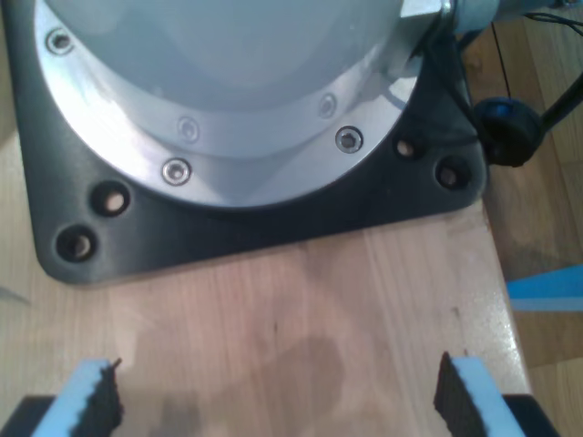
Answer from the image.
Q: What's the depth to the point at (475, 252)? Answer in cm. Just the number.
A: 18.9
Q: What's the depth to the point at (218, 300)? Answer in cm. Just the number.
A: 18.1
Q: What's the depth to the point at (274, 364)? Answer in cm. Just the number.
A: 17.9
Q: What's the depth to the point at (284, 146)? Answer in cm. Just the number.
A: 16.9
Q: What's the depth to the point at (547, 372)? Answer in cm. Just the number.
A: 96.9
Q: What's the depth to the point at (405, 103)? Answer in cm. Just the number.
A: 17.9
